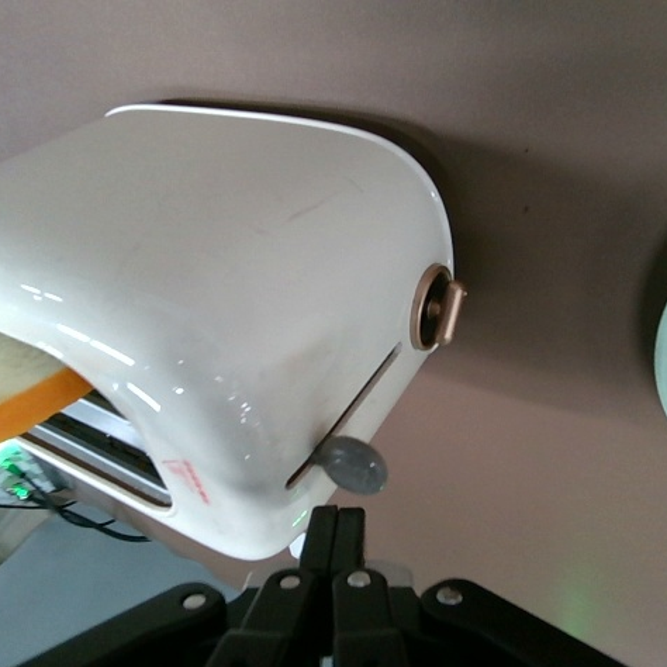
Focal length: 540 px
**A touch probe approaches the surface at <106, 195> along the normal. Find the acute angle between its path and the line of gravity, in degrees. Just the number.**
88

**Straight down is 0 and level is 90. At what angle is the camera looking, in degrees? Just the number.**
51

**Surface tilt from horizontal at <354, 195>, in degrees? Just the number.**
88

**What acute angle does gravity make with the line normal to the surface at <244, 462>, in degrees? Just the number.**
44

